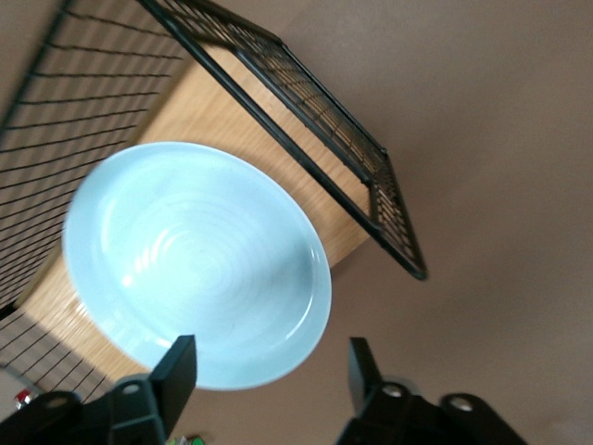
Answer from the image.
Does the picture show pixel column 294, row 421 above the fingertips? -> No.
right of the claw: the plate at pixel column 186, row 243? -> No.
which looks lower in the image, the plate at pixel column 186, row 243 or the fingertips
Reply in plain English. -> In the image, the fingertips appear lower than the plate at pixel column 186, row 243.
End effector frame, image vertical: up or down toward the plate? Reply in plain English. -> In the wrist camera image, pointing straight at the plate requires the gripper to move up.
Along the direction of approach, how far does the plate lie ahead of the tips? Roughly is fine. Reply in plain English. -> Looking down the gripper's axis, the fingertips are behind the plate by 3 inches.
